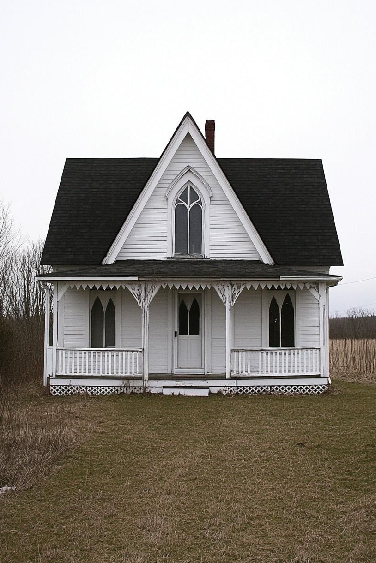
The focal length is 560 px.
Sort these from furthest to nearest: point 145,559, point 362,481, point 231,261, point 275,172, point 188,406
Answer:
1. point 275,172
2. point 231,261
3. point 188,406
4. point 362,481
5. point 145,559

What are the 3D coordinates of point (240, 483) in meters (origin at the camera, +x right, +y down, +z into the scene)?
(0.72, 2.76, 7.67)

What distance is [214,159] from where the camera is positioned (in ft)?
59.5

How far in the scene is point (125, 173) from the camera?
2158cm

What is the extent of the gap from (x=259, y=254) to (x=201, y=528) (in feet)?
42.0

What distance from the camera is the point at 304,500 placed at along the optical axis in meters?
6.94

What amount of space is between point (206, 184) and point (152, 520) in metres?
13.4

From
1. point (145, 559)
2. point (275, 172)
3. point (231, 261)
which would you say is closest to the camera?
point (145, 559)

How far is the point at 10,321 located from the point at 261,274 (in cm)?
1571

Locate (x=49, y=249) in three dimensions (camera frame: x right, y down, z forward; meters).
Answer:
(-4.57, -1.05, 18.69)

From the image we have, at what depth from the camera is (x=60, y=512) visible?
6.57m

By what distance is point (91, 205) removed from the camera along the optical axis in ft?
66.4

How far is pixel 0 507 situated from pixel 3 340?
12.9 meters

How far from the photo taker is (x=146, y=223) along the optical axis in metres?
18.3

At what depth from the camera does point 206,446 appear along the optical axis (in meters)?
9.88

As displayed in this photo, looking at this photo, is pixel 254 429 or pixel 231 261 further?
pixel 231 261

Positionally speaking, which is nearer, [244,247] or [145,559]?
[145,559]

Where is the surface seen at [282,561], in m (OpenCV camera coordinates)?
(0.87, 2.61, 5.22)

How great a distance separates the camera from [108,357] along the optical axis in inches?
684

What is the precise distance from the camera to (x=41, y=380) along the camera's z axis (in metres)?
20.4

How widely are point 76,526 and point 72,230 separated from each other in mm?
14207

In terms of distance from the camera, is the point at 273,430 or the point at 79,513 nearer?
the point at 79,513

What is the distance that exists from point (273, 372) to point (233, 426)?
17.0ft
